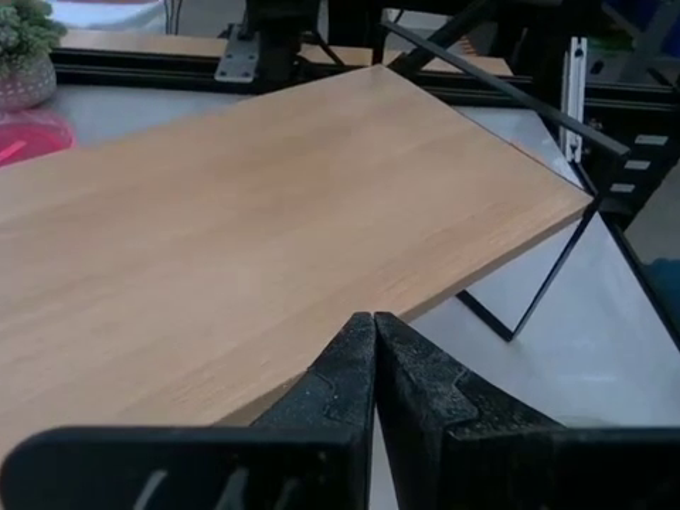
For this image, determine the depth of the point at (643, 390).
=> That's 13.7 in.
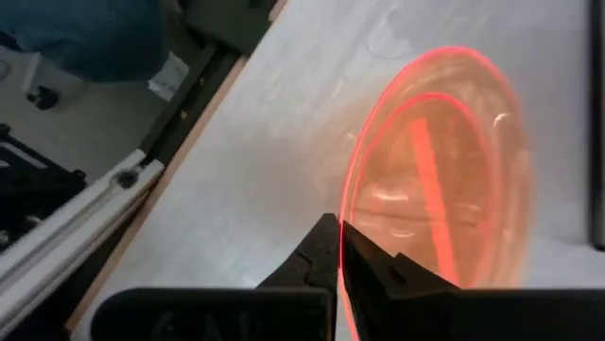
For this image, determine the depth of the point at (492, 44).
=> That's 7.3 in.
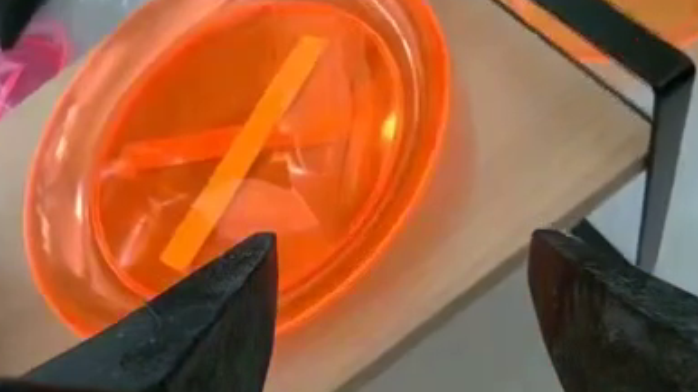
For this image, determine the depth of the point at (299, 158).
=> That's 7.6 in.
